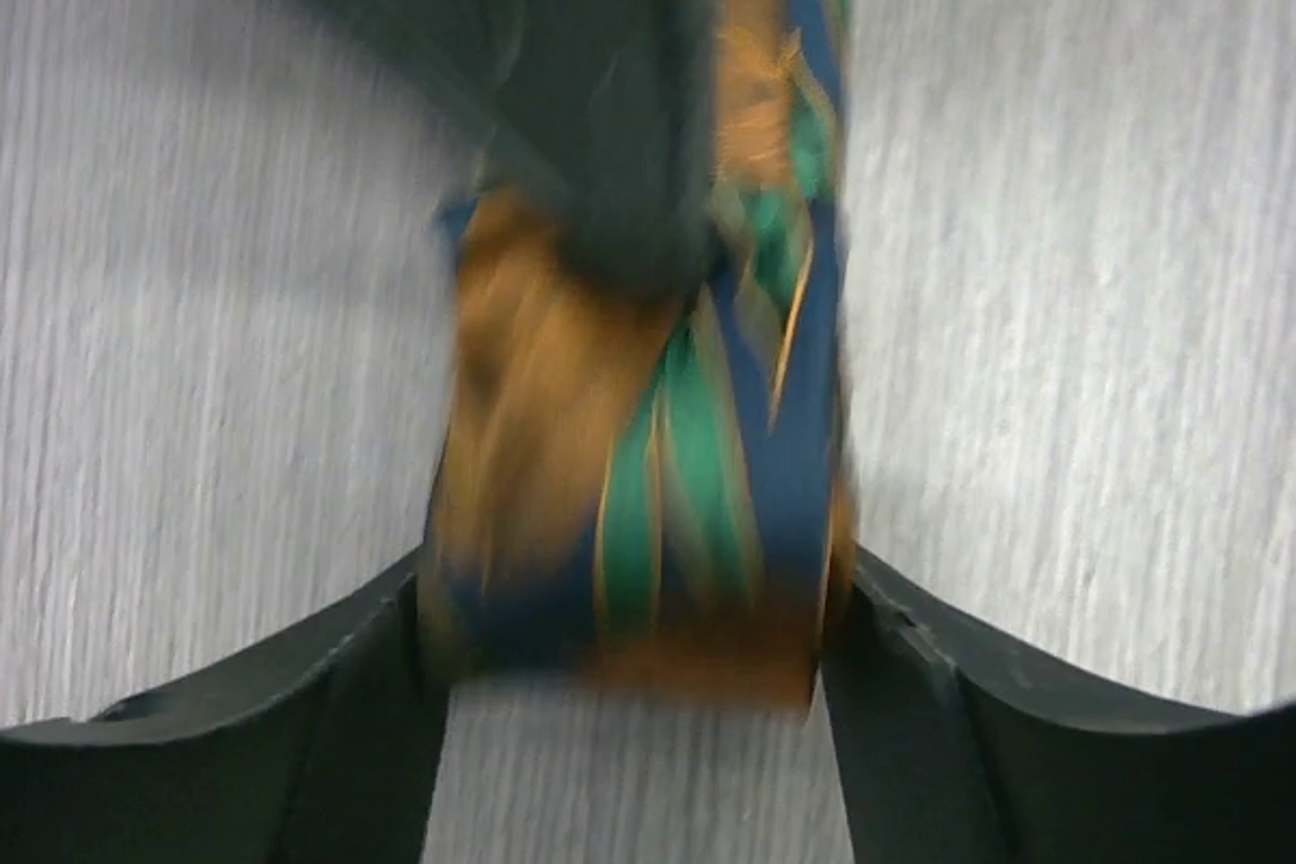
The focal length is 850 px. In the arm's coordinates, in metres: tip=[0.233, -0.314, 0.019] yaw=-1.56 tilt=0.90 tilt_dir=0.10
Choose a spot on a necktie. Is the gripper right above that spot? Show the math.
Necktie: pixel (638, 528)
Where the gripper would land: (648, 549)
Error right in the picture ≈ 0.004 m
Error up in the picture ≈ 0.007 m
Picture right, in the arm's axes = (cos(yaw), sin(yaw)) = (cos(-1.56), sin(-1.56)) = (0.011, -1.000)
Picture up, in the arm's axes = (-sin(yaw), cos(yaw)) = (1.000, 0.011)
Move = error right × picture right + error up × picture up = 0.004 × (0.011, -1.000) + 0.007 × (1.000, 0.011) = (0.007, -0.004) m
New position = tip + move = (0.233, -0.314) + (0.007, -0.004) = (0.240, -0.318) m
Length of the move = √(0.007² + (-0.004)²) = 0.008 m
Lined up (within 0.02 m)? 0.008 < 0.02, so yes
